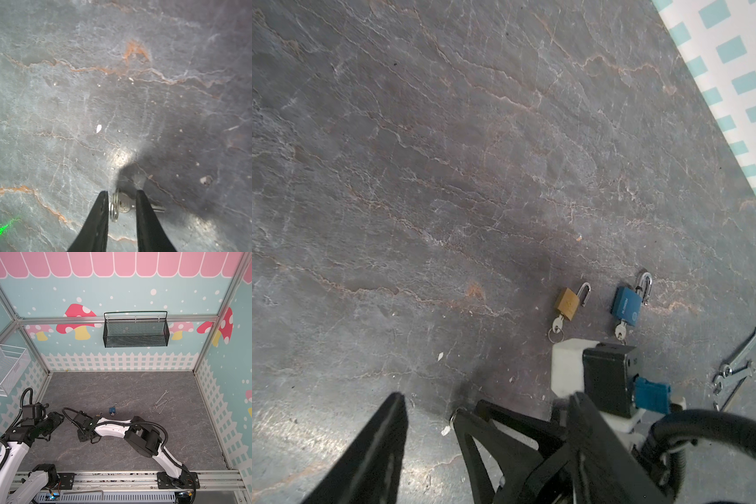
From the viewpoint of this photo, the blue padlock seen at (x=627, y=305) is 36 cm away.
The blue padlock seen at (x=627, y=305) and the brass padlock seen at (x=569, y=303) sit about 9 cm from each other.
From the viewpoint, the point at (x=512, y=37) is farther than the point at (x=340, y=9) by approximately 8 cm.
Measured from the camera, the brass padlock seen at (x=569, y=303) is 32 cm away.
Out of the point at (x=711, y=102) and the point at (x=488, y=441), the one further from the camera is the point at (x=711, y=102).
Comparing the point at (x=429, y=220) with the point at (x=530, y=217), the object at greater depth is the point at (x=530, y=217).
